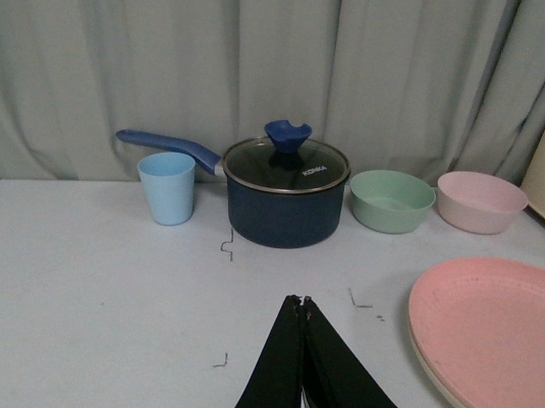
Give the depth of the surface at <422, 287> relative to the camera. (Unit: centimeters)
roughly 42.8 centimeters
Please report the distance between the lens and the surface at <412, 180>. (Unit: centimeters)
roughly 61.9 centimeters
depth from camera for the surface at <32, 334>
(Unit: centimeters)
roughly 39.1 centimeters
Report the depth difference of the surface at <84, 21> with respect to the surface at <121, 336>. (Unit: centimeters)
roughly 10.1 centimeters
Along the viewing direction, how far away is the surface at <531, 92> (centimeters)?
roughly 58.3 centimeters
